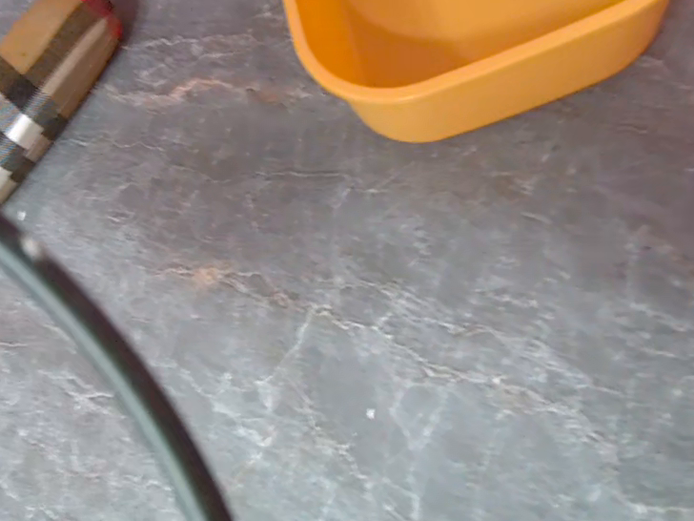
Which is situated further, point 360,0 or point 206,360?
point 360,0

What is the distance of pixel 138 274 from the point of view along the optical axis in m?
0.34

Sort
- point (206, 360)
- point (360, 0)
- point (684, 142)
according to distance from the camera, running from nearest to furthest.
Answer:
point (684, 142) < point (206, 360) < point (360, 0)

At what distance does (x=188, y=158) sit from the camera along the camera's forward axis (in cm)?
35.6

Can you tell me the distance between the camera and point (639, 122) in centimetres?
29.1

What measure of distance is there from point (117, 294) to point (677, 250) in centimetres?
26.6

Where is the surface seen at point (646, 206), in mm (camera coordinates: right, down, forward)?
(120, -22, 281)

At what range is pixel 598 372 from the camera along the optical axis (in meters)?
0.27

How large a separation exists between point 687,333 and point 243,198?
204 millimetres

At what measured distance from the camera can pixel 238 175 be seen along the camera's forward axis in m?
0.34

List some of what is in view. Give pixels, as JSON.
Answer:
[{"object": "cable", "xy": [114, 345]}]

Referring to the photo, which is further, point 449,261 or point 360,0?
point 360,0

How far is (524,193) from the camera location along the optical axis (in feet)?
0.97

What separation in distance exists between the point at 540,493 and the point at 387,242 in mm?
114

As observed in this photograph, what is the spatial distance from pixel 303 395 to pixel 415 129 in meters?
0.12

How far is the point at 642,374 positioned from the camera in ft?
0.87

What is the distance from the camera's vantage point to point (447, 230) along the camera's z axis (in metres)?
0.30

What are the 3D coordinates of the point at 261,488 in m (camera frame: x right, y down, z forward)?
(-0.040, 0.094, 0.293)
